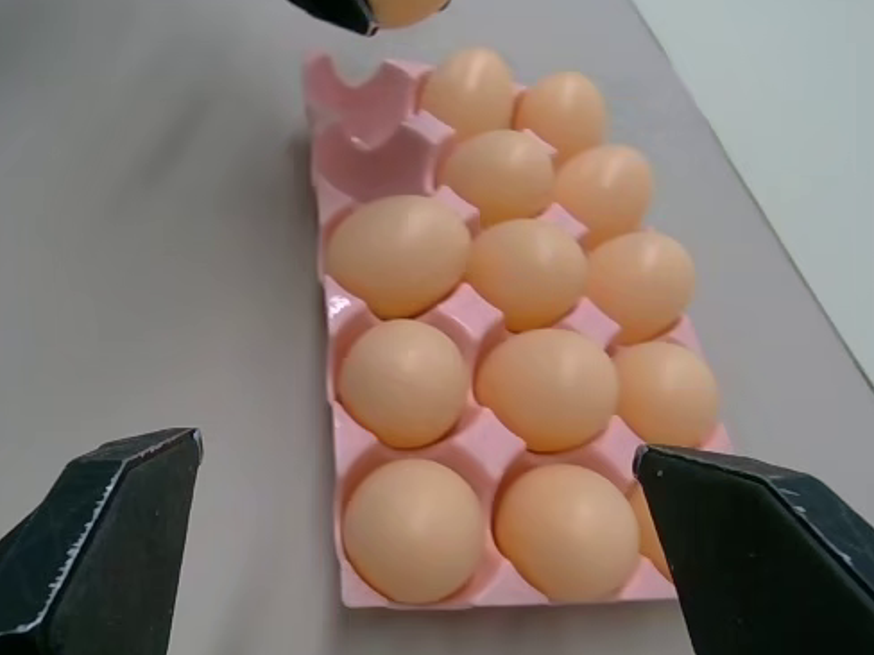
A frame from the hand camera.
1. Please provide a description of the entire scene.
A pink egg tray holding many tan-orange eggs rests on a plain grey surface, with empty space at its far left corner. Two dark gripper jaws enter from the lower left and lower right, the right one covering part of the tray. At the top edge, another dark object is partly visible against an egg-coloured rounded item, and a pale area fills the upper right corner.
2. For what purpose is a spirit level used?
A spirit level is used to check whether a surface is horizontal or vertical.
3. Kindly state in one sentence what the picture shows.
The picture shows a pink tray of tan-orange eggs on a grey surface, viewed between two dark gripper jaws.
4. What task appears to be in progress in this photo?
Placing or removing eggs in a tray
5. For the front-row end cup at (x=362, y=110) and the tan-orange egg at (x=416, y=528), whose distance to the camera is larger?
the front-row end cup
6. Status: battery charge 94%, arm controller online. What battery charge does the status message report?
The reported battery charge is 94%.
